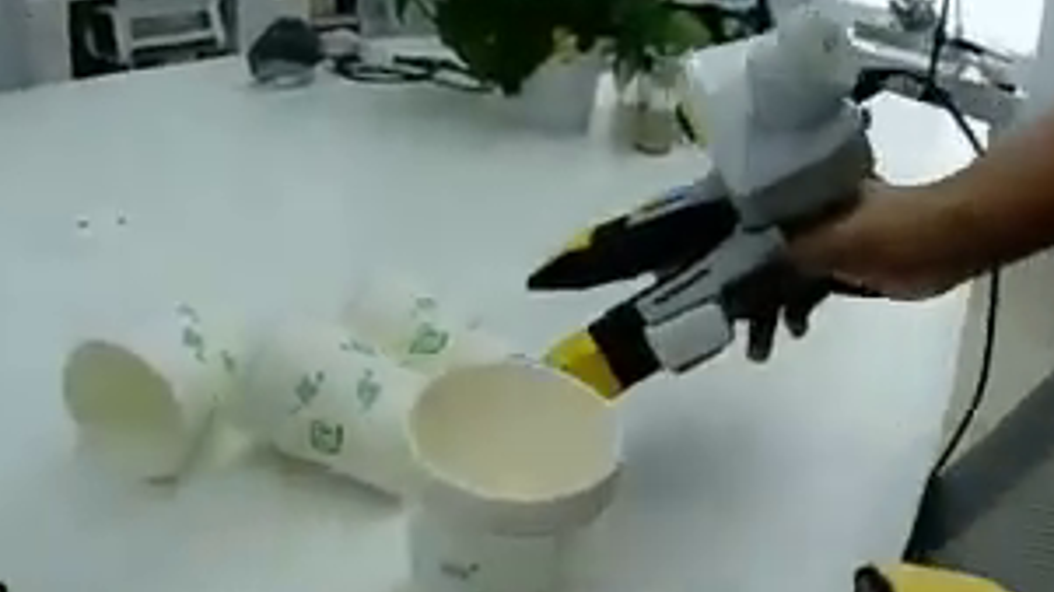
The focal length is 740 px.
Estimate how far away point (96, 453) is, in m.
0.33
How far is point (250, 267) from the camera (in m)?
0.53
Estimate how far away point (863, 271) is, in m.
0.27
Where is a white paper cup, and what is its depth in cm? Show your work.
Pixel: (323, 397)
Edge pixels: (313, 460), (360, 340)
Size in the image = √((360 − 313)² + (460 − 340)²) = 129 px
Real size ≈ 5.7 cm
Depth = focal length × real size ÷ size in the image = 740 × 5.7 ÷ 129 = 32.7 cm
